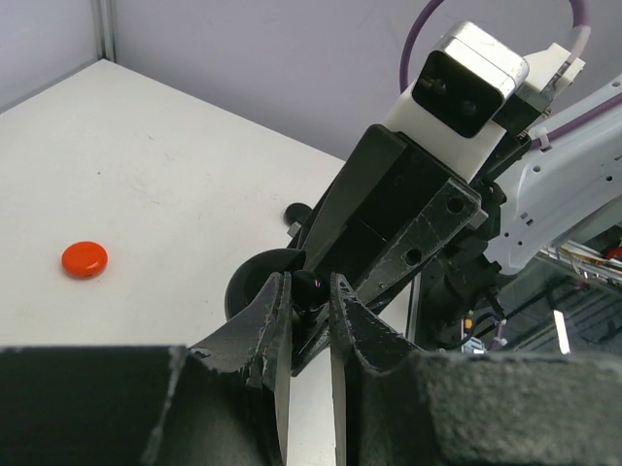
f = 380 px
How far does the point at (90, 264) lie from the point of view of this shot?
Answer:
Roughly 45.6 centimeters.
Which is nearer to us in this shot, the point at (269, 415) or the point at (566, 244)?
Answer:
The point at (269, 415).
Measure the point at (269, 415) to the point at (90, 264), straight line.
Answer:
Roughly 45.0 centimeters.
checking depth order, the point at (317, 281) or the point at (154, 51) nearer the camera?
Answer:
The point at (317, 281).
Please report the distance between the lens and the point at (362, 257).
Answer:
Roughly 21.9 centimeters.
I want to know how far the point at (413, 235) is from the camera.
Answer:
Roughly 19.1 centimeters.
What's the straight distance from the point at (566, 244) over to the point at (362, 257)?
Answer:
Roughly 80.2 centimeters.
